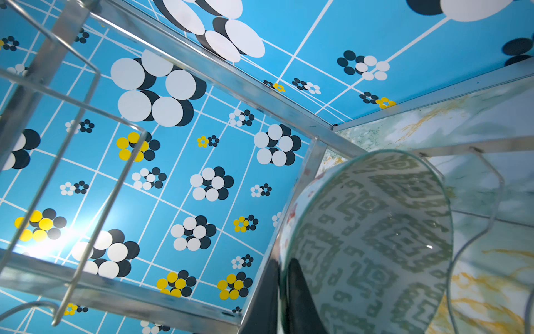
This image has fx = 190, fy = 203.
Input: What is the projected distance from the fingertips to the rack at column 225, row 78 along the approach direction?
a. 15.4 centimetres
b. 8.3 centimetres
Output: b
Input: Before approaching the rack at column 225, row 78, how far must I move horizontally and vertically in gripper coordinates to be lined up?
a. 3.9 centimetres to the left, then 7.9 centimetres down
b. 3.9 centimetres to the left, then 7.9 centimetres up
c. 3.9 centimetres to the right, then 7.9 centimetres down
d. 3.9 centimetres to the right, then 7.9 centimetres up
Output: b
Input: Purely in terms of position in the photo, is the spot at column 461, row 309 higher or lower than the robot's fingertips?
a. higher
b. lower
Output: b
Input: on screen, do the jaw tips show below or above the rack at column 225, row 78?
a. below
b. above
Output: a
